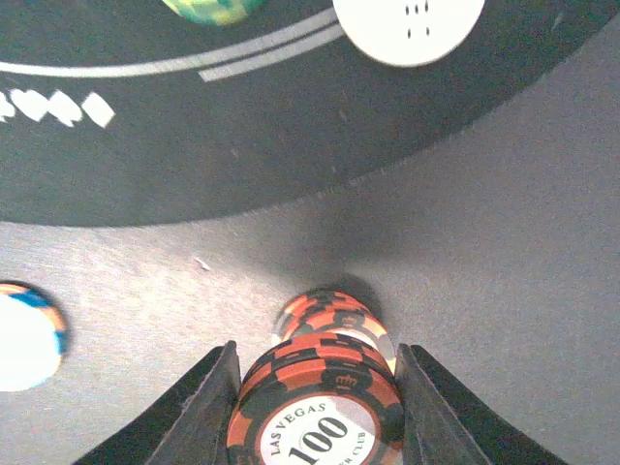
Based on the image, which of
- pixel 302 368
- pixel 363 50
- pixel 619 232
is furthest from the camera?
pixel 619 232

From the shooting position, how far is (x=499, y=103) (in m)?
0.126

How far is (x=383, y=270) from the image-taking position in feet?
0.465

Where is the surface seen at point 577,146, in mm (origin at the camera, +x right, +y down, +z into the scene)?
(96, -31, 132)

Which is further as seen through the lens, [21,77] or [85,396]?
[85,396]

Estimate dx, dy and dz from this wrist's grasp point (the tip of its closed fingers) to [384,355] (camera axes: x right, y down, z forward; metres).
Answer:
(0.024, 0.008, 0.034)

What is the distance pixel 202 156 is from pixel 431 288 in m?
0.096

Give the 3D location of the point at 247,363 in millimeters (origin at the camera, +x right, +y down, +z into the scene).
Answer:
(-23, 51, 150)

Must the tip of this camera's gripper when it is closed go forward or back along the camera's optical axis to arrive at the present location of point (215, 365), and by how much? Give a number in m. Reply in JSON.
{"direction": "back", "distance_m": 0.018}

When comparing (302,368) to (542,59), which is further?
(542,59)

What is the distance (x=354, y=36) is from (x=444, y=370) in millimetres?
99

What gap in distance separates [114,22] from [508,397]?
202 mm

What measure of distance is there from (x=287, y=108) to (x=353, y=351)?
80mm

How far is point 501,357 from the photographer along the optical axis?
15.4 cm

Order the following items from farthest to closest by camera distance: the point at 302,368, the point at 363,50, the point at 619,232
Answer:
the point at 619,232 → the point at 363,50 → the point at 302,368

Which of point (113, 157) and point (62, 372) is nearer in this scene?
point (113, 157)

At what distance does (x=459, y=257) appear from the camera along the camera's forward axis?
5.56 inches

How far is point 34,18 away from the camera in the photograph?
11.4 centimetres

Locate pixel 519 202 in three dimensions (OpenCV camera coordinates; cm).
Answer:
(7.8, -1.1, 13.7)

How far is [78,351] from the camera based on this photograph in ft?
0.480

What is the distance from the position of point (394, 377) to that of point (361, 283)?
0.058m

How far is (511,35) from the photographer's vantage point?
0.120 metres

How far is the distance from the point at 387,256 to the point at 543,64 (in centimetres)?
8.2

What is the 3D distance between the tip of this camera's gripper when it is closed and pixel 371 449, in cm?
3.4

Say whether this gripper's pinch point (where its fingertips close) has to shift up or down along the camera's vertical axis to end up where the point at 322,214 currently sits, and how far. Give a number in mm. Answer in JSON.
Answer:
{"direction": "up", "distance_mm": 40}

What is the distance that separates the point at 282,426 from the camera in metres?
0.077

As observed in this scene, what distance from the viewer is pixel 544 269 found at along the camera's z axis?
5.67 inches
